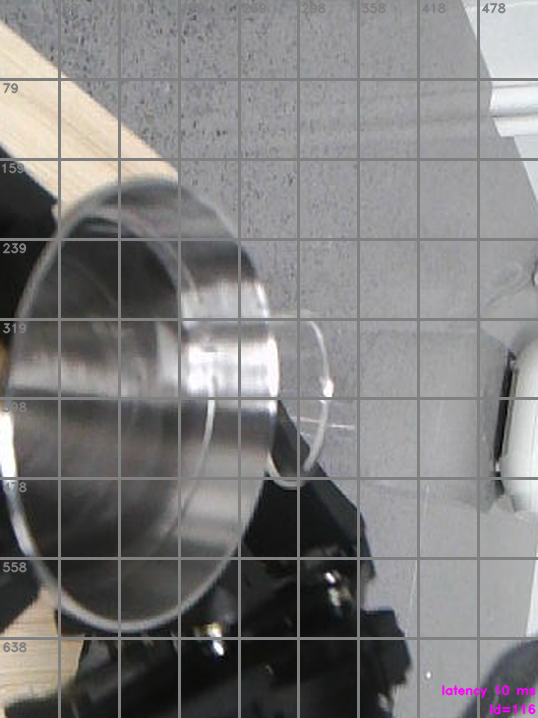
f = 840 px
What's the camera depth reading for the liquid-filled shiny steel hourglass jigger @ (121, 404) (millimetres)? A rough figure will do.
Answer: 113
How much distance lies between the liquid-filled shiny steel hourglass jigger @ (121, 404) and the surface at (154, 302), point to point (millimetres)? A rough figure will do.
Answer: 15
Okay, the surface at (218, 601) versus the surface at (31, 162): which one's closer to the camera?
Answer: surface at (218, 601)
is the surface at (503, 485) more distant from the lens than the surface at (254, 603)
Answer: yes
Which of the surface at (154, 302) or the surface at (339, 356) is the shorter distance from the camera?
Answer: surface at (154, 302)
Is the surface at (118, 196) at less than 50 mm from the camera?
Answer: no
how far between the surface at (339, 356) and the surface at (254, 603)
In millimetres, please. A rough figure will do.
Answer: 347
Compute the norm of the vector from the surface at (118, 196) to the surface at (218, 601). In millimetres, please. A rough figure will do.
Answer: 128
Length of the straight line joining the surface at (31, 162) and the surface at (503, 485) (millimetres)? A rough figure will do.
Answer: 813
